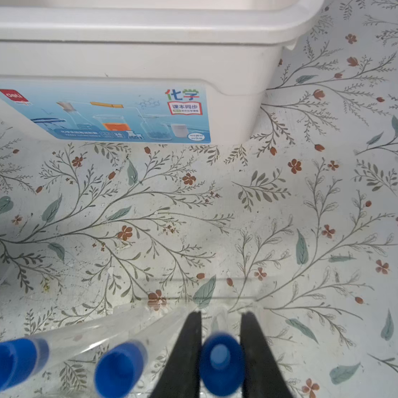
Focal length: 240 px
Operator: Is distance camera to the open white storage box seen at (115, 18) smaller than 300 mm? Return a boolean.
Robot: True
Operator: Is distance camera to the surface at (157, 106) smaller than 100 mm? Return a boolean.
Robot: False
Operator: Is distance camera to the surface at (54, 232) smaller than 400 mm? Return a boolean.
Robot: True
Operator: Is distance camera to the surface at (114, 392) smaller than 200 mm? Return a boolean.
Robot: True
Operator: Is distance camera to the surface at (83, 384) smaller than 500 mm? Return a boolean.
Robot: True
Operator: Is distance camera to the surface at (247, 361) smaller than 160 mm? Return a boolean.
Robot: True
